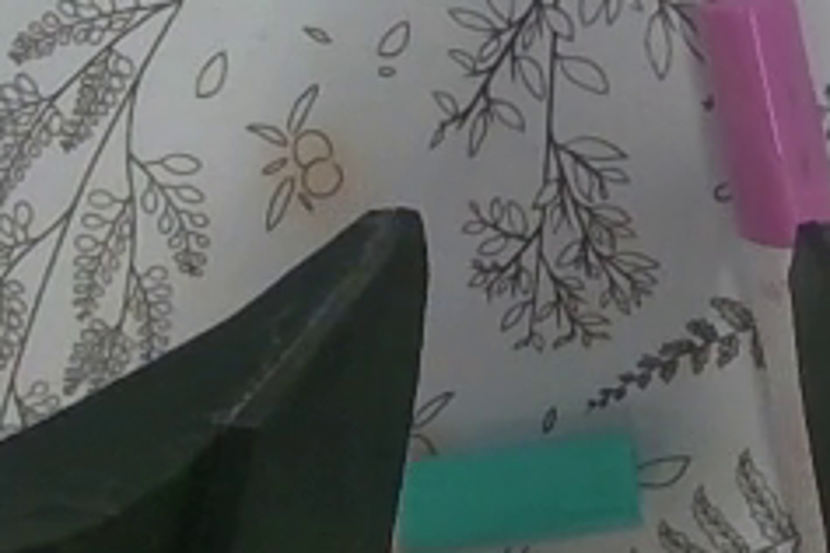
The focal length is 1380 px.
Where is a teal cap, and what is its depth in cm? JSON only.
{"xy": [530, 491], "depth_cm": 17.7}
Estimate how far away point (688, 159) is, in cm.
17.5
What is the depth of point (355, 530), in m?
0.116
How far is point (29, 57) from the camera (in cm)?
17.4
